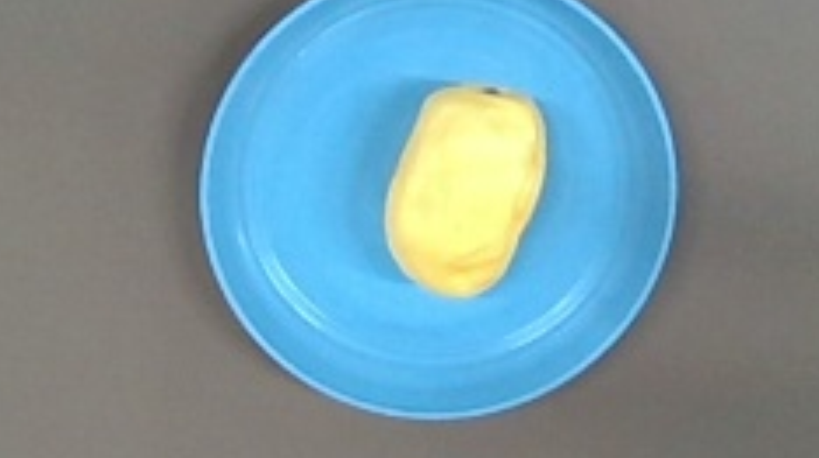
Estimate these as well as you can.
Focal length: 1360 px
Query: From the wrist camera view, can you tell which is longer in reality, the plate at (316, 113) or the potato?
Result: the plate
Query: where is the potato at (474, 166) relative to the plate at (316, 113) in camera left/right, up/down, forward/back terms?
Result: right by 2.5 in; down by 0.9 in; back by 1.2 in
